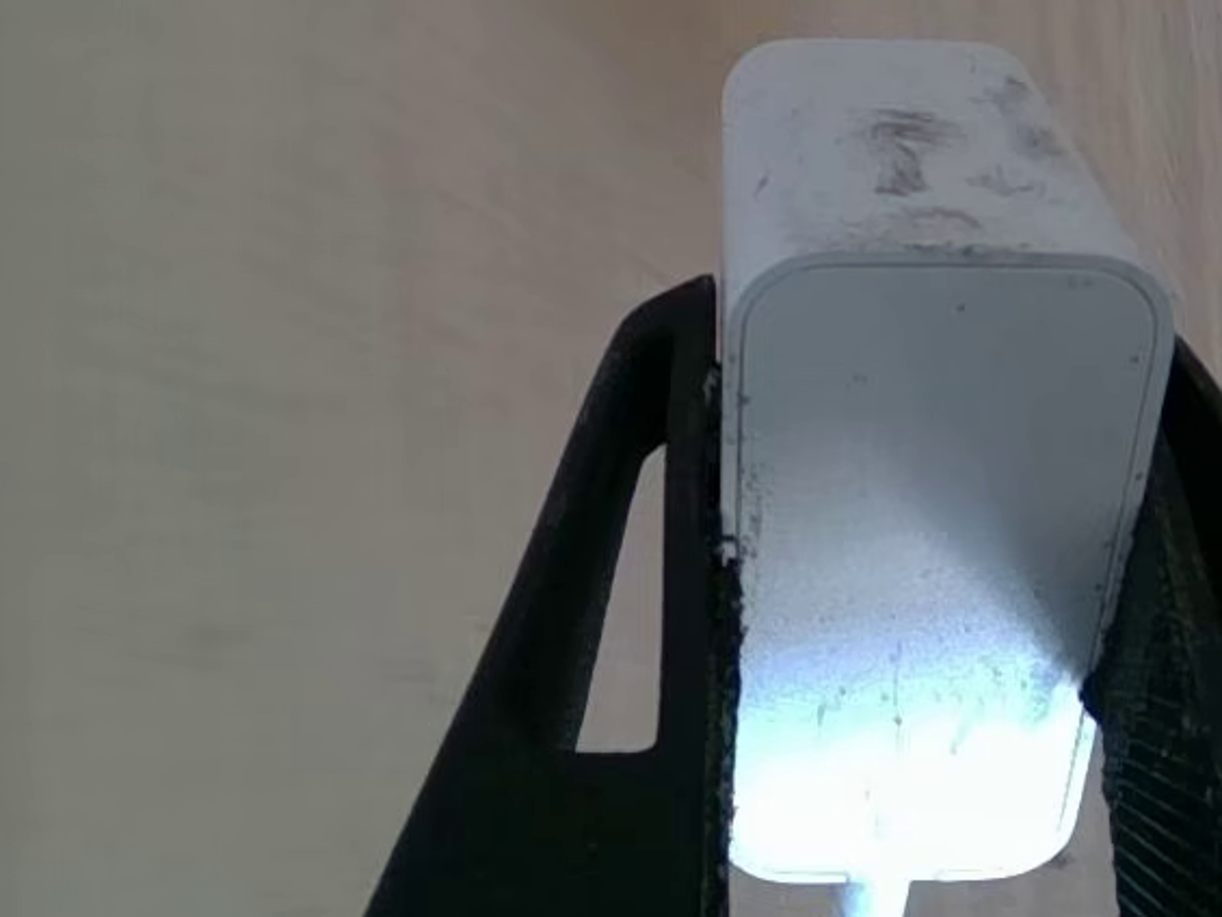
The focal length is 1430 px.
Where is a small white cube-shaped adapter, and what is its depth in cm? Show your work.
Location: (952, 336)
Edges: (723, 461), (1147, 461)
Size in pixels = 1147 − 723 = 424 px
True size ≈ 2.9 cm
Depth = focal length × true size ÷ size in pixels = 1430 × 2.9 ÷ 424 = 9.8 cm
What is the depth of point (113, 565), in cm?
18.9
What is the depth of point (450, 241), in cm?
19.0
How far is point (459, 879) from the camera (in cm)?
7.4
